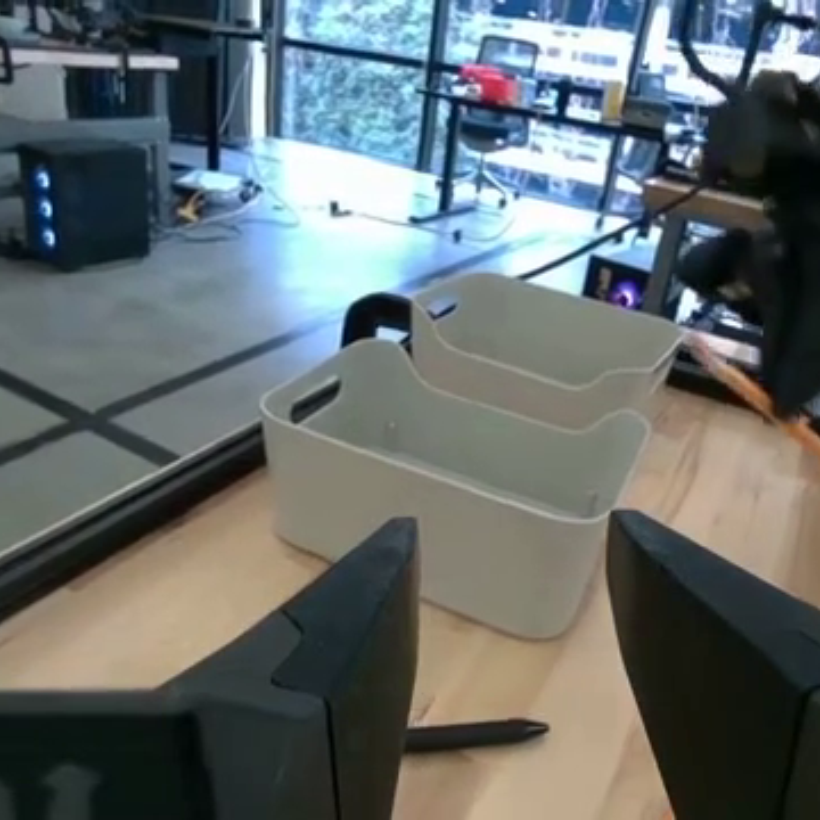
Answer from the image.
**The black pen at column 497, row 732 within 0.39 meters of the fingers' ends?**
yep

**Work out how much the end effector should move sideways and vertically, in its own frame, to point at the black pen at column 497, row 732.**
right by 0.013 meters and down by 0.178 meters

